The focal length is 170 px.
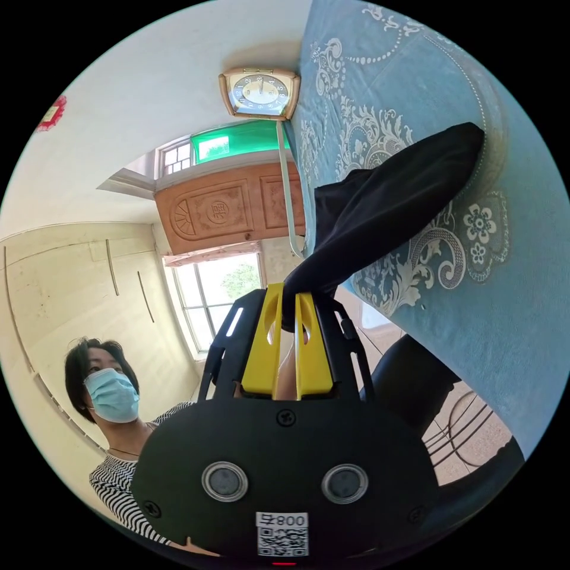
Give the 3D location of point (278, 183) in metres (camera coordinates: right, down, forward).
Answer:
(-0.057, -1.104, 1.504)

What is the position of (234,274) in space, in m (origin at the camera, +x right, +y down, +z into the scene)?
(-0.848, -0.305, 2.773)

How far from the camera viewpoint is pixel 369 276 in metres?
0.265

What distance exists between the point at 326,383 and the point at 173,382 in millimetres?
3550

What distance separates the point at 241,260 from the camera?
2.675 metres

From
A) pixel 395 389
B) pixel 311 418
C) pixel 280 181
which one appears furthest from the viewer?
pixel 280 181

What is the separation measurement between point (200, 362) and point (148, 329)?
1.460 meters

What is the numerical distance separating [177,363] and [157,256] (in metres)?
2.015

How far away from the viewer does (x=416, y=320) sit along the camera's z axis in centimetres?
16.3

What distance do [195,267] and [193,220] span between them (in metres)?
1.237

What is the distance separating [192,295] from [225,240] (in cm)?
166.1

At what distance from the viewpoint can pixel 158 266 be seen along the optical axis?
2.365 metres

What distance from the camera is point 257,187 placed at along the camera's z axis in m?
1.497

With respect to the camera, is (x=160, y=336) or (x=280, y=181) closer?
(x=280, y=181)

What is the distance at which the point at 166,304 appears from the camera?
8.387 ft

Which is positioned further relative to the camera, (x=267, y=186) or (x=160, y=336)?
(x=160, y=336)

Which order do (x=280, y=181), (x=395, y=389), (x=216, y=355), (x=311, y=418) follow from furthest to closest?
1. (x=280, y=181)
2. (x=395, y=389)
3. (x=216, y=355)
4. (x=311, y=418)

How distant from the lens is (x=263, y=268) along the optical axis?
263.9cm

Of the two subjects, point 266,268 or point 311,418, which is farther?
point 266,268

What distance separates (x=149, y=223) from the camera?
204.0cm

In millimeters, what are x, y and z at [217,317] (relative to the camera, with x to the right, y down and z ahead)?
(-1322, 515, 3130)

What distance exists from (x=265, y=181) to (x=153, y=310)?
252.9 centimetres

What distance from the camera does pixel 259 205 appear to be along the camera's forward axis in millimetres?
1598
